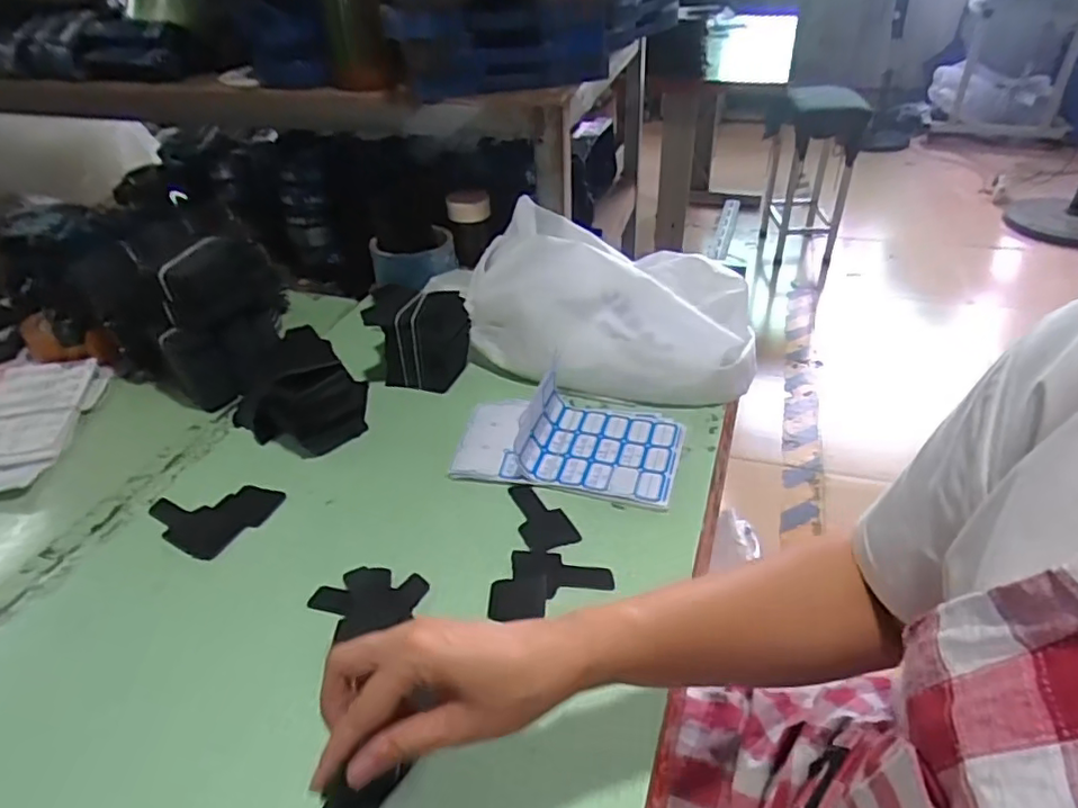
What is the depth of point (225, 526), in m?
0.60
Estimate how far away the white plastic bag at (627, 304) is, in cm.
77.2
